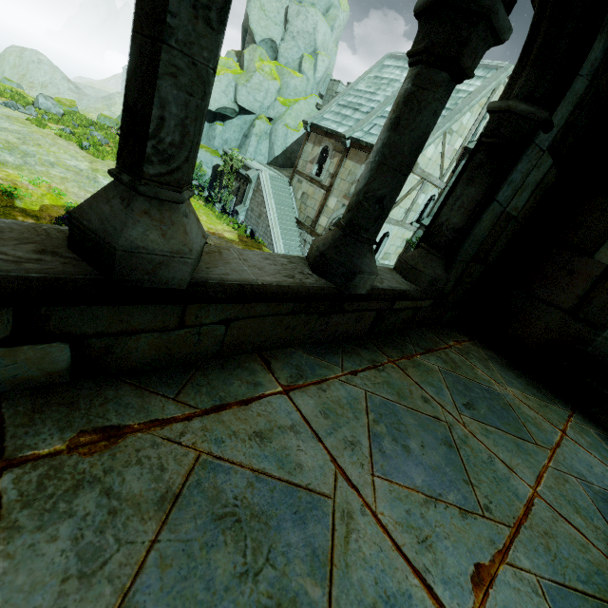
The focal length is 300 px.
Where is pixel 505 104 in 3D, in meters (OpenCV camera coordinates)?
(1.16, -1.15, 1.75)

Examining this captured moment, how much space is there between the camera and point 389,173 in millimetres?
1364

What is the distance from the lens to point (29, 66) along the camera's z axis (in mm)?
53719

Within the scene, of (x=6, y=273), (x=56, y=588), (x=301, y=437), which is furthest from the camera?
(x=301, y=437)

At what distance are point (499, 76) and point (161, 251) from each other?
68.8 feet

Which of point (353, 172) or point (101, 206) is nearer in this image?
point (101, 206)

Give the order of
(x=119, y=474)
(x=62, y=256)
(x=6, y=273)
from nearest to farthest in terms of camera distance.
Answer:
(x=6, y=273) < (x=119, y=474) < (x=62, y=256)

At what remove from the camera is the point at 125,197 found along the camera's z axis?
840 mm

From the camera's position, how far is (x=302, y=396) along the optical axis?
4.30 feet

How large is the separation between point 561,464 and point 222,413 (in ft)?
6.06

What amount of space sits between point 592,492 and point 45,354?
2437 millimetres

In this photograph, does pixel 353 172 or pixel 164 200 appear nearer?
pixel 164 200

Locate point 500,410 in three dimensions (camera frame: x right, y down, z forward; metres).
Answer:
(1.22, 0.67, 1.89)

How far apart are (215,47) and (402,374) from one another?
1691 mm

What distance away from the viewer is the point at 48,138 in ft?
55.2

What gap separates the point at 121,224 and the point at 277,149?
26882mm

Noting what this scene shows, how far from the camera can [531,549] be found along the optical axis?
1.10 meters

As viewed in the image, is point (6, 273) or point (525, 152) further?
point (525, 152)

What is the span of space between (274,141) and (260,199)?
7.94 m

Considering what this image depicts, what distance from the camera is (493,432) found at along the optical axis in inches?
65.1

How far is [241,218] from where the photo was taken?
2122 centimetres

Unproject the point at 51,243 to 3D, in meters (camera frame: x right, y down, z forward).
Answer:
(-0.74, -0.18, 0.89)

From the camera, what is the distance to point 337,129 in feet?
59.3
